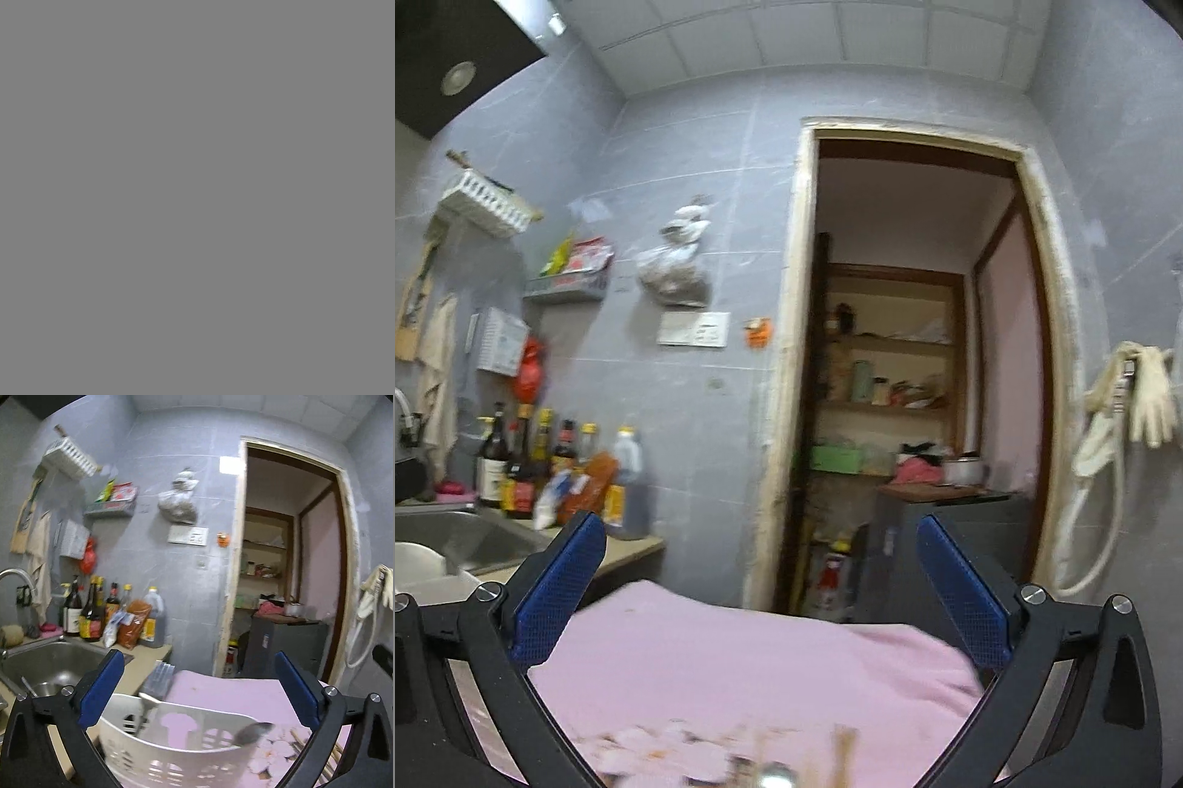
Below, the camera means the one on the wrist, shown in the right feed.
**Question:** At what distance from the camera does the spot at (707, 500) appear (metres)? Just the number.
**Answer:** 0.81

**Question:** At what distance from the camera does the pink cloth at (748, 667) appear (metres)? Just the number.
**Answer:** 0.33

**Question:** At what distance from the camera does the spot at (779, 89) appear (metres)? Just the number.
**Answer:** 0.98

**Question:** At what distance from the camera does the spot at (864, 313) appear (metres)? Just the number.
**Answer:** 2.22

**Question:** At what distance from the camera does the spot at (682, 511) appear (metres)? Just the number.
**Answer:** 0.81

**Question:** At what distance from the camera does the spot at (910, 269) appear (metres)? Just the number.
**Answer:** 2.09

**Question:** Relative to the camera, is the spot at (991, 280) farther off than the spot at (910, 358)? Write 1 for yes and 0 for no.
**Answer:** 0

